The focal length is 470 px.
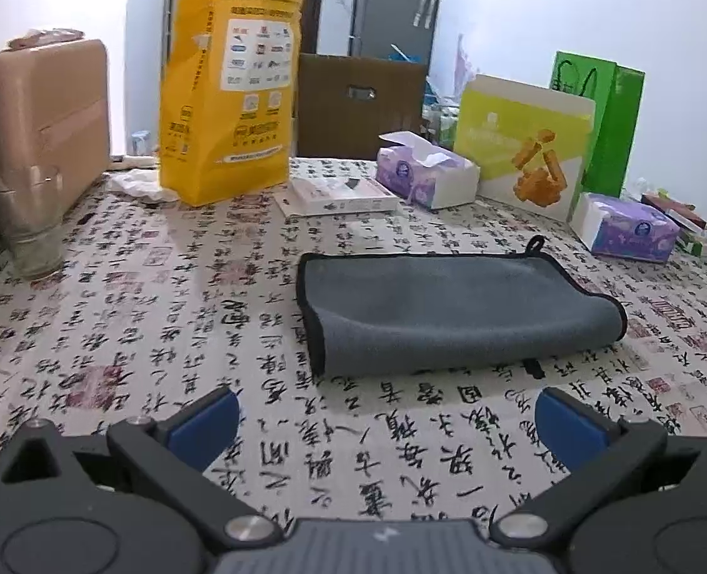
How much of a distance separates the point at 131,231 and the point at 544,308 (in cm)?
47.9

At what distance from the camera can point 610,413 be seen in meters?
0.320

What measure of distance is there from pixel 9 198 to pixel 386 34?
121.57 inches

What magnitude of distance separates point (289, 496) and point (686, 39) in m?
1.238

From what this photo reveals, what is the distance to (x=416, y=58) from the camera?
9.834 ft

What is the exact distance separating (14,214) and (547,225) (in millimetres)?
696

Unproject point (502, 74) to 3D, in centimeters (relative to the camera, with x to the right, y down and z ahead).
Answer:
(66.7, -97.5, 190.1)

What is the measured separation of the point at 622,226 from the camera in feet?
1.804

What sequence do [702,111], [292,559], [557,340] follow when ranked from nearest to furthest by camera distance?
[292,559]
[557,340]
[702,111]

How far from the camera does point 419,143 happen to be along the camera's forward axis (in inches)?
25.71

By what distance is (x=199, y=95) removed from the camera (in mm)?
547

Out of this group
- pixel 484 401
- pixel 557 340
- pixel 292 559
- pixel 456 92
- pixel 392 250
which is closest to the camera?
pixel 292 559

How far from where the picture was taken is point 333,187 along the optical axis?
0.641 m

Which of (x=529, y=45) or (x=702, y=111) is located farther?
(x=529, y=45)

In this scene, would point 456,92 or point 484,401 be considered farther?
point 456,92

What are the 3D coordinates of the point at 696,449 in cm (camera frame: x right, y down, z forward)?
(7.0, 3.4, 7.3)

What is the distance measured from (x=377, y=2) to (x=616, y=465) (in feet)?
11.035

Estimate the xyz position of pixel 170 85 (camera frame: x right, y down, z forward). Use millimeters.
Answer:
(-257, -275, 570)

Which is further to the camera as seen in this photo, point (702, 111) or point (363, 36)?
point (363, 36)

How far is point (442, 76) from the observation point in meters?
2.741

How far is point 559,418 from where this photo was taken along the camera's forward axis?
11.7 centimetres

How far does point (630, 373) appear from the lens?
1.187 feet

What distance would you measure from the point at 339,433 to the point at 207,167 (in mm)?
423
